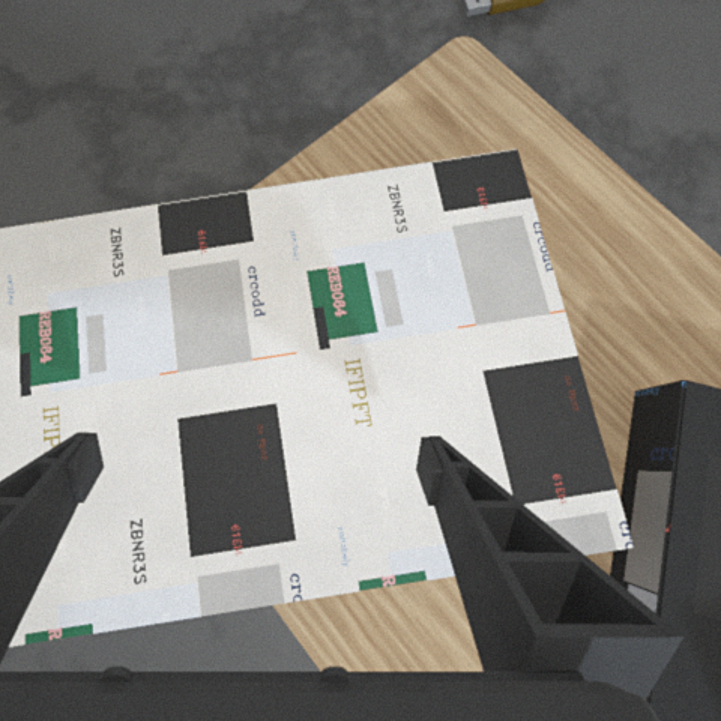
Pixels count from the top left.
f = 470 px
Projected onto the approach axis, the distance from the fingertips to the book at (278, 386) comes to 34 millimetres.
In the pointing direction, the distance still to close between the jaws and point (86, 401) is 33 millimetres.
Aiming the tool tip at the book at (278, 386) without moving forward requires 4 millimetres to the right and 4 millimetres up.
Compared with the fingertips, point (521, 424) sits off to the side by 91 millimetres to the right.
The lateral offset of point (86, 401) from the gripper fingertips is 67 millimetres to the left.
